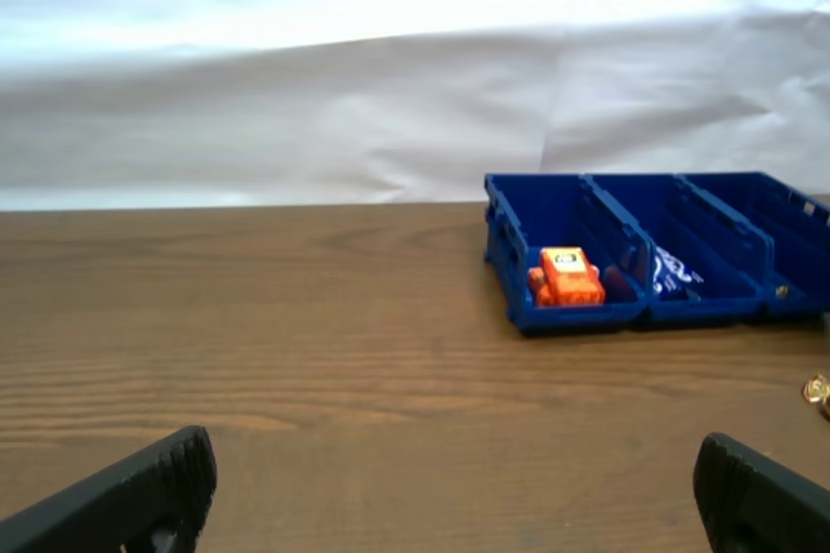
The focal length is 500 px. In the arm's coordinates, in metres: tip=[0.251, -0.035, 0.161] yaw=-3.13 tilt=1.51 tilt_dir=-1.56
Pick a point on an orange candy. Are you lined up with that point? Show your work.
Orange candy: pixel (567, 277)
Spot straight below the gripper: below the picture
Offset right in the picture ≈ 0.084 m
Offset up in the picture ≈ 0.279 m
Picture right, in the arm's axes = (cos(yaw), sin(yaw)) = (cos(-3.13), sin(-3.13)) = (-1.000, -0.012)
Picture up, in the arm's axes = (-sin(yaw), cos(yaw)) = (0.012, -1.000)
Move = offset right · picture right + offset up · picture up = 0.084 · (-1.000, -0.012) + 0.279 · (0.012, -1.000) = (-0.081, -0.280) m
New position = tip + move = (0.251, -0.035) + (-0.081, -0.280) = (0.170, -0.315) m
Distance to move = √((-0.081)² + (-0.280)²) = 0.291 m
Lined up (within 0.02 m)? 0.291 ≥ 0.02, so no
